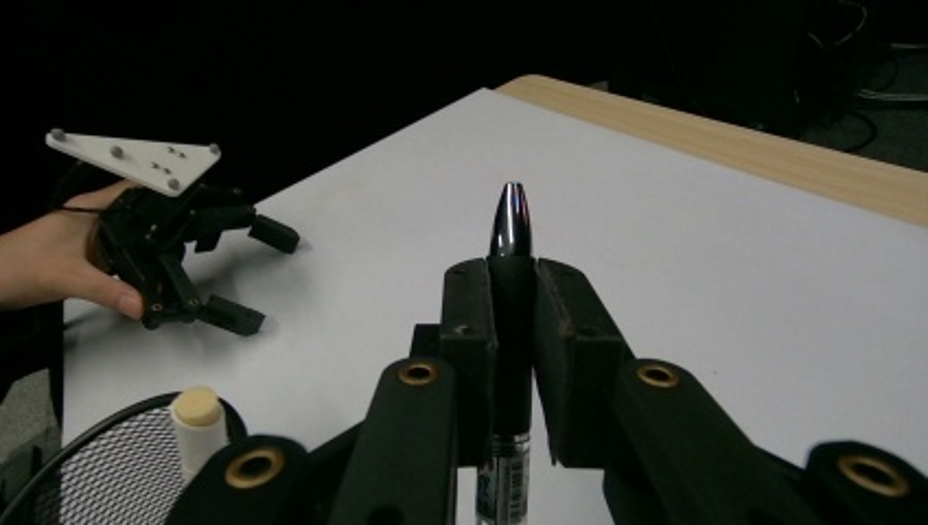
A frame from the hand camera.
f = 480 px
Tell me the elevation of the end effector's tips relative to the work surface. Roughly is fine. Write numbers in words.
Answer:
sixteen centimetres
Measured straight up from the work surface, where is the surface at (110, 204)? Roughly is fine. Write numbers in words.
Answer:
ten centimetres
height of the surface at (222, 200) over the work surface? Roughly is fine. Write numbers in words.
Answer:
six centimetres
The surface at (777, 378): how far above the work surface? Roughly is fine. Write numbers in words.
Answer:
zero centimetres
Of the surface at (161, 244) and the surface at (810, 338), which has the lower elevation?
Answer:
the surface at (810, 338)
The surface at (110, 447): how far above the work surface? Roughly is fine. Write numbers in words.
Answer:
nine centimetres
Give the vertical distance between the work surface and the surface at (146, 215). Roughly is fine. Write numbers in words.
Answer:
nine centimetres
